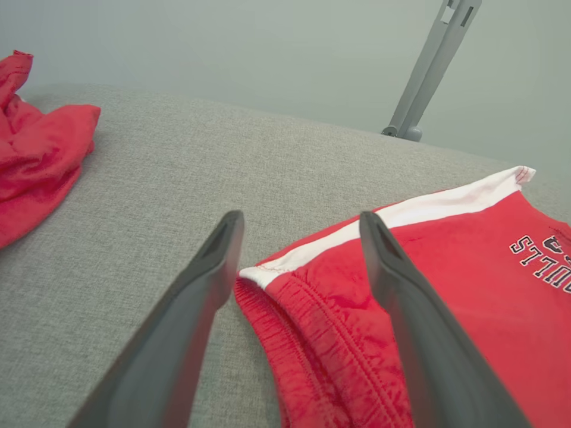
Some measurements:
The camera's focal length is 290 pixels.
distance from camera to the point at (198, 410), in centimeters? Round it. Digits only.
14
Find out if the point at (259, 261) is farther than 8 centimeters from the camera
Yes
Is the point at (325, 324) in excess of 40 centimeters from the lens?
No
Calculate the distance from the point at (325, 324) to the point at (267, 197). (in centimeters) Round it. Digits only.
11
What's the distance from my viewpoint to the point at (181, 211), in centimeters? Round it. Digits only.
21
Tell me which of the point at (34, 185) and the point at (567, 112) sits nearer to the lens.
point at (34, 185)
i need the depth for the point at (267, 197)
(in centimeters) Round it. Digits only.
23
